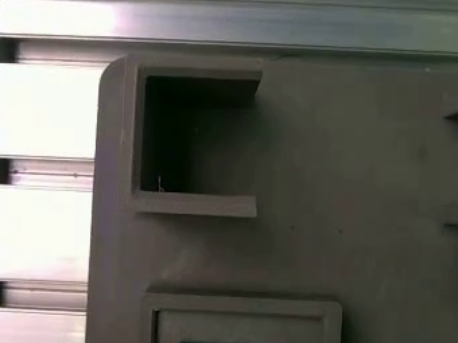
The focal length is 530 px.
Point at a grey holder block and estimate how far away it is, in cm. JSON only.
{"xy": [169, 89], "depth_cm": 14.5}
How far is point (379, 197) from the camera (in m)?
0.165
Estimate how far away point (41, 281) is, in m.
0.173
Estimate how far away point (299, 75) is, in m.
0.167
